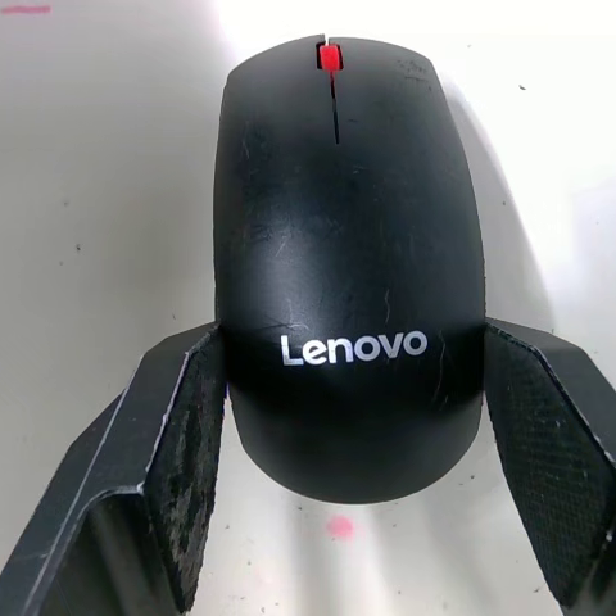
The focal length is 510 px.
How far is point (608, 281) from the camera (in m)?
0.128
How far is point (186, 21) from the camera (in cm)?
15.6
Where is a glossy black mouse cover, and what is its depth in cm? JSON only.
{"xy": [348, 259], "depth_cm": 8.9}
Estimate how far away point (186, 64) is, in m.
0.152
